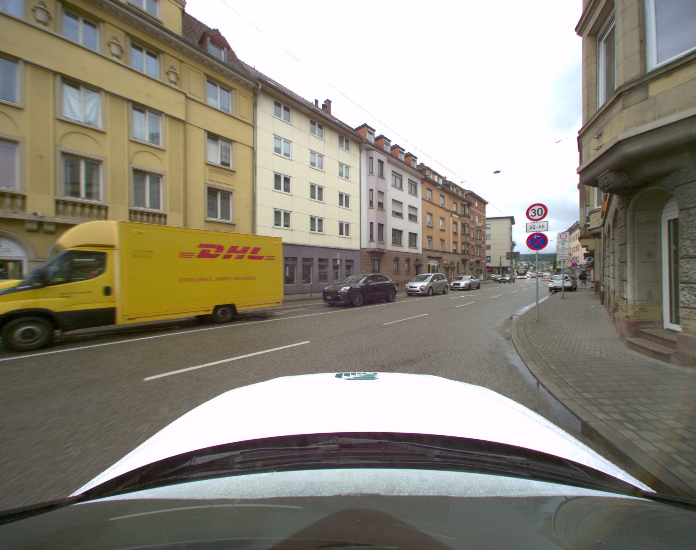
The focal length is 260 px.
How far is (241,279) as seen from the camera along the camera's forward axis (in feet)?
27.7

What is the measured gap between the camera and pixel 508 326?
324 inches

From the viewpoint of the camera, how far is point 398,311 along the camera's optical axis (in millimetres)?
11018

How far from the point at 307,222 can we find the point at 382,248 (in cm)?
918

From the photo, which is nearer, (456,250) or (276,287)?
(276,287)

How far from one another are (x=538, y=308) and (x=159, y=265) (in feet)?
46.5

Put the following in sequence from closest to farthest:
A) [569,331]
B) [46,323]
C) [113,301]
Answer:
[46,323] < [113,301] < [569,331]

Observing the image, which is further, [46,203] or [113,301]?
[46,203]

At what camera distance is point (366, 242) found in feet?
84.4

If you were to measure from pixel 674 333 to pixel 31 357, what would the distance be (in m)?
11.4

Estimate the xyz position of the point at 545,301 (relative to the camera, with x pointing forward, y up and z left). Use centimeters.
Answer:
(1426, -153, -1053)

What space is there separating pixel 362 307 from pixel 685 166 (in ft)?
33.5

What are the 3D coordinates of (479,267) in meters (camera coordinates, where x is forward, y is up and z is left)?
(51.56, 1.14, -25.03)

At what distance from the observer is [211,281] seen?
7.65 meters

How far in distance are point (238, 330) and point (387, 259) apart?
2221 centimetres

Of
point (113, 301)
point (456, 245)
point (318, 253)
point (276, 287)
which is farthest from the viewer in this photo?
point (456, 245)

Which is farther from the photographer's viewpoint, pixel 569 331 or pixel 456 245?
pixel 456 245

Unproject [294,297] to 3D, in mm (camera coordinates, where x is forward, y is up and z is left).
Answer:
(18030, -1636, 4027)

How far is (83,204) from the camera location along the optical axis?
37.0 ft

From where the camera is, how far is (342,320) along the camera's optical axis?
872 centimetres

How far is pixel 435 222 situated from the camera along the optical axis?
37.4 metres

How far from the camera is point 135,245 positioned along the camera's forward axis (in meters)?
6.43

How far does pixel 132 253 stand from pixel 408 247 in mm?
28093
